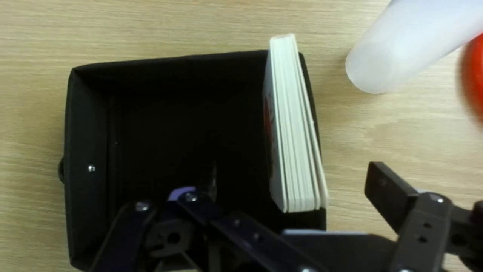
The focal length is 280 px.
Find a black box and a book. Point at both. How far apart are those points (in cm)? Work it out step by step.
Black box: pixel (165, 113), depth ≈ 25.3 cm
Book: pixel (299, 193), depth ≈ 14.0 cm
Gap across the image ≈ 11.1 cm
Depth gap = 25.3 − 14.0 = 11.3 cm
Straight-line distance = √(gap across the image² + depth gap²) = √(11.1² + 11.3²) = 15.8 cm
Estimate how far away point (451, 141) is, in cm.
25.3
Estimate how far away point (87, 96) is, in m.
0.208
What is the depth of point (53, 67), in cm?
26.6
